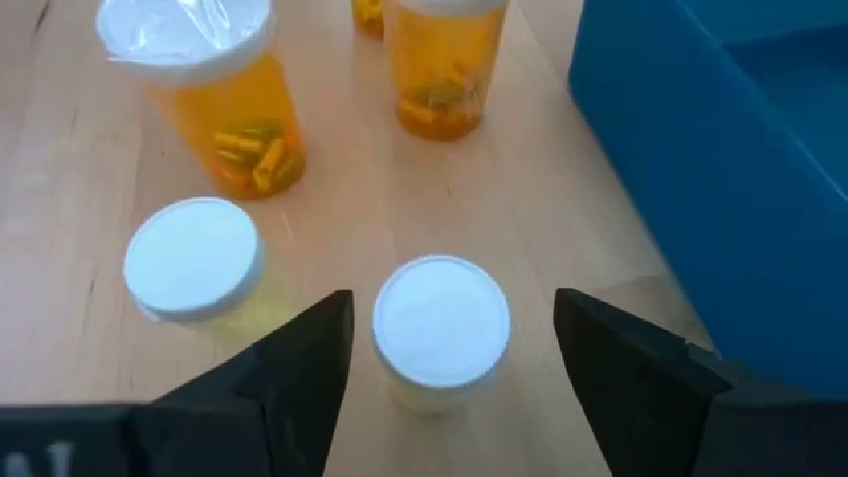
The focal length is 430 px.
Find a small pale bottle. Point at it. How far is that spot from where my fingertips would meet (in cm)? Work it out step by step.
Where the fingertips would meet: at (464, 312), depth ≈ 10.9 cm
Small pale bottle: at (440, 325), depth ≈ 8.1 cm
Ahead = object depth - fingertip depth = 8.1 - 10.9 = -2.8 cm
Right of the fingertips ≈ -0.7 cm
Down from the fingertips ≈ -0.2 cm
Straight-line distance = sqrt(ahead^2 + right^2 + down^2) = sqrt((-2.8)^2 + (-0.7)^2 + (-0.2)^2) = 2.9 cm
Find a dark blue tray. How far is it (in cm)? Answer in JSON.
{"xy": [689, 146], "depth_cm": 13.2}
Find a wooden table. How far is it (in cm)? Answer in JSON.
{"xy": [80, 265], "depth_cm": 15.1}
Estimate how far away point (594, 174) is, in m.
0.18
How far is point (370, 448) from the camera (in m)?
0.13
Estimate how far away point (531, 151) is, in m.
0.18
